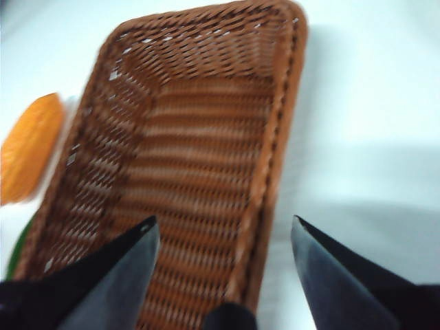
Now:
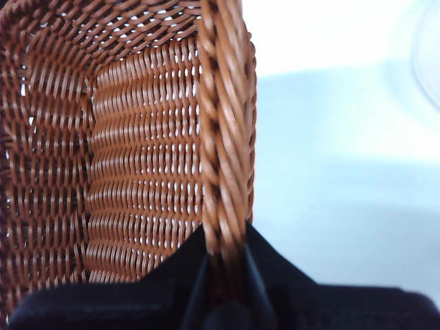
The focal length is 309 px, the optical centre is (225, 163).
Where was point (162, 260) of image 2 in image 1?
on the gripper
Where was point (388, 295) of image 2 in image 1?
on the gripper
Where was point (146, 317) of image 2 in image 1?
on the gripper
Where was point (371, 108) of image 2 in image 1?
[379, 46]
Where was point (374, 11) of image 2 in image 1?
out of view
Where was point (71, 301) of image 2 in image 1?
on the gripper
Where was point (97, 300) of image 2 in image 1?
on the gripper
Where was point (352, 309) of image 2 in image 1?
on the gripper
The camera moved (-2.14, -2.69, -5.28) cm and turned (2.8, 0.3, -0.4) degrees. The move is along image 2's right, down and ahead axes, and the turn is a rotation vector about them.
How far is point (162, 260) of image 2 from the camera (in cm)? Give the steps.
In image 1: it moves with the camera, so can't triangulate
Depth by eye: about 11.2 cm
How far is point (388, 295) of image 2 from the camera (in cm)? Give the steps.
In image 1: it moves with the camera, so can't triangulate
Depth by eye: about 6.3 cm
